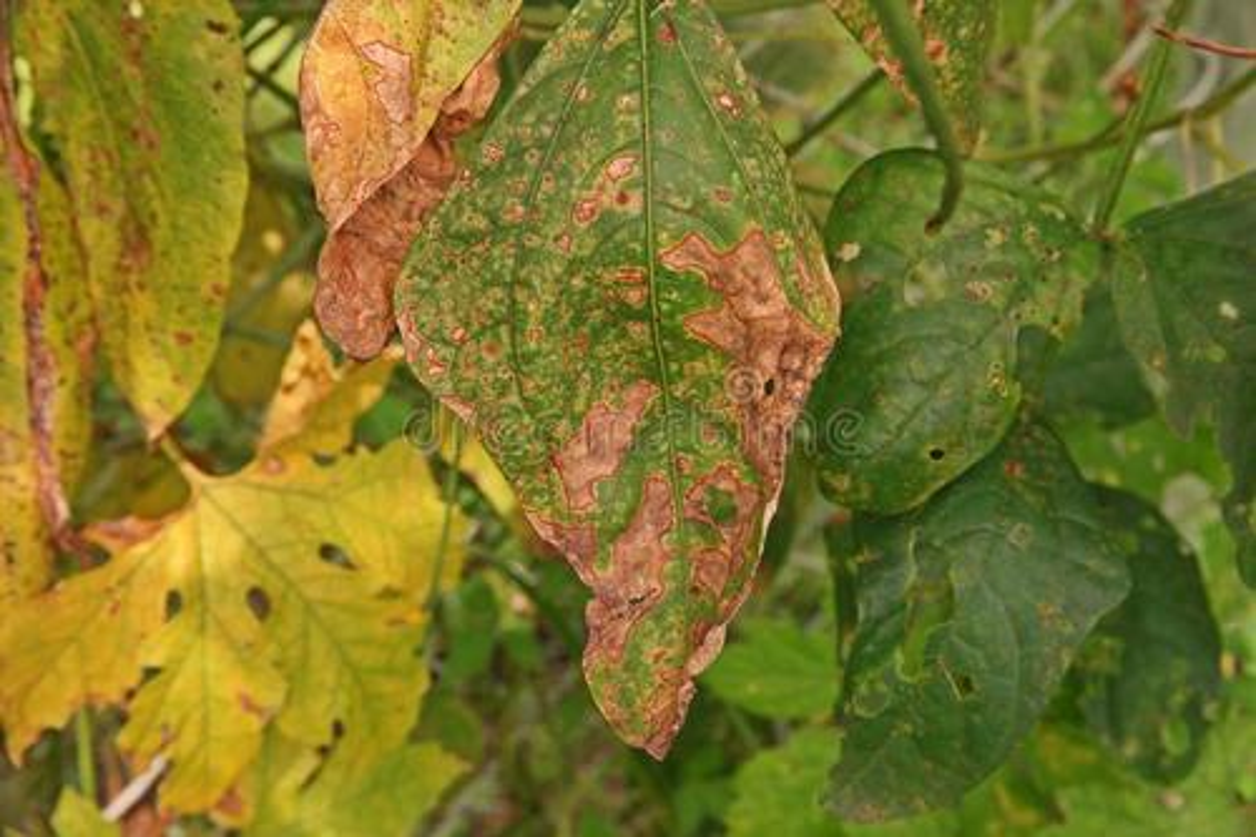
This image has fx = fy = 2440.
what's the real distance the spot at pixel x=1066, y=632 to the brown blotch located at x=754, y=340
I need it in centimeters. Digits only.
9.5

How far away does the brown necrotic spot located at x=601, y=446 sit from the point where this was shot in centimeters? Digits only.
37.0

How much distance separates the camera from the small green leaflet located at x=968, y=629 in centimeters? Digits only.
42.7

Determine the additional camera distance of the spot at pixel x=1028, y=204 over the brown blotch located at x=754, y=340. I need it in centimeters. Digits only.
6.7

